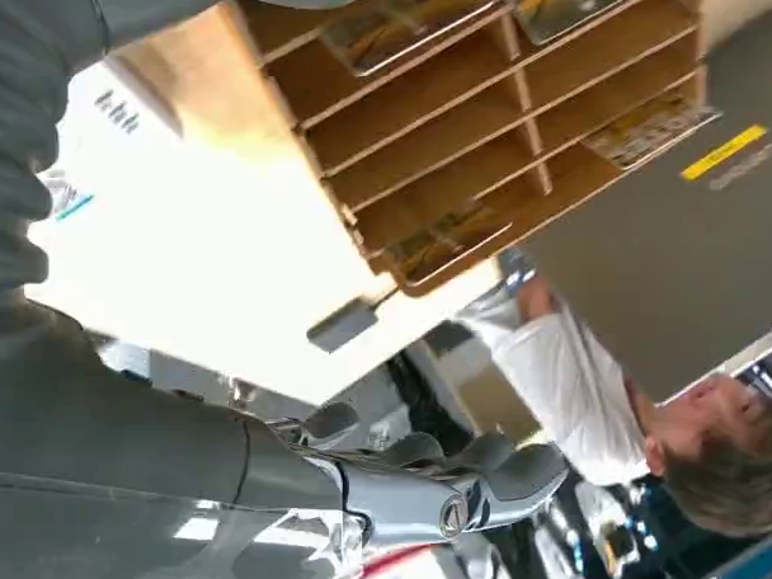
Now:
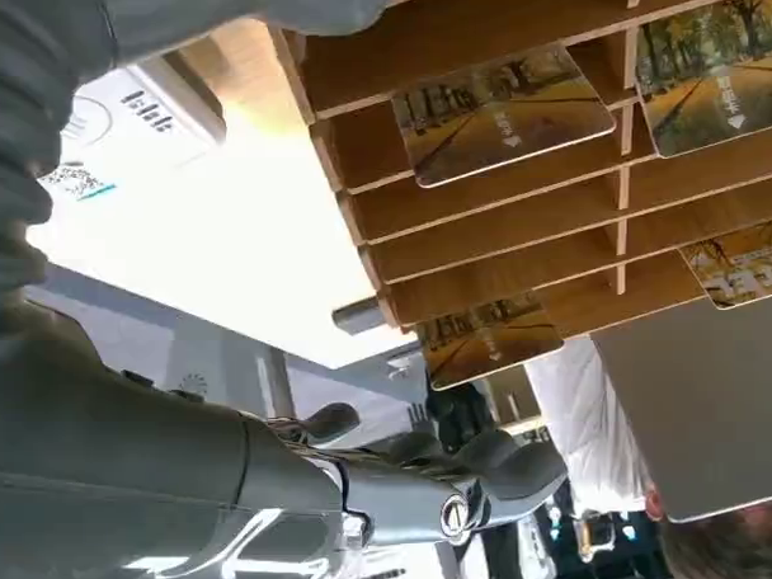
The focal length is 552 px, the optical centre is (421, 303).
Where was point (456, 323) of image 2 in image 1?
[418, 240]
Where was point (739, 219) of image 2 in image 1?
[622, 105]
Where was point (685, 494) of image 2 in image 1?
[659, 379]
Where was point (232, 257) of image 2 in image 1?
[205, 280]
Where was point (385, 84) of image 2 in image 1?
[313, 23]
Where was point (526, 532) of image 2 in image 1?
[549, 554]
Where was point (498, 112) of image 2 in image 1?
[405, 18]
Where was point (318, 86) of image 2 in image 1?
[260, 37]
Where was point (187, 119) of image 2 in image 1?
[151, 116]
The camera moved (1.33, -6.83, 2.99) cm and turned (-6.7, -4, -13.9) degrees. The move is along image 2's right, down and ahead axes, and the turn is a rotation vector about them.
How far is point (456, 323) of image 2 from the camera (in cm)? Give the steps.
Match in image 1: (418, 240)
Lens distortion: small
Corrected for the turn = (418, 240) rotated by (6.7, 4, 13.9) degrees = (480, 180)
Disparity in y = 180 - 323 = -143 px
Pixels from centre = 180 - 303 = -123 px
Depth = (focal length * move down - pixels from centre * move ahead) / disparity = (552 * (-6.83) - (-123) * 2.99) / (-143) = (-3770.16 - (-367.77)) / (-143) = -3402.39 / (-143) = 23.8 cm
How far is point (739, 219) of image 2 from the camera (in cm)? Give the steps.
Match in image 1: (622, 105)
Lens distortion: small
Corrected for the turn = (622, 105) rotated by (6.7, 4, 13.9) degrees = (731, 86)
Disparity in y = 86 - 219 = -133 px
Pixels from centre = 86 - 303 = -217 px
Depth = (focal length * move down - pixels from centre * move ahead) / disparity = (552 * (-6.83) - (-217) * 2.99) / (-133) = (-3770.16 - (-648.83)) / (-133) = -3121.33 / (-133) = 23.5 cm
